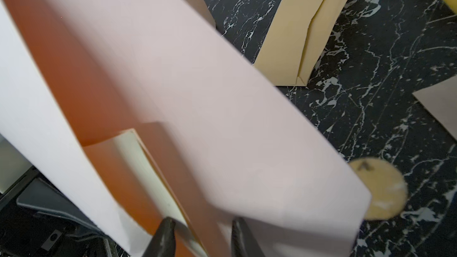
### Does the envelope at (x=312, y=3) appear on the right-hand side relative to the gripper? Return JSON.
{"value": true}

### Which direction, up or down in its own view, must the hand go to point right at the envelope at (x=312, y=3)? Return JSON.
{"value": "up"}

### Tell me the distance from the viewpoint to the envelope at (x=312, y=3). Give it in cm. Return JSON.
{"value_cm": 35.5}

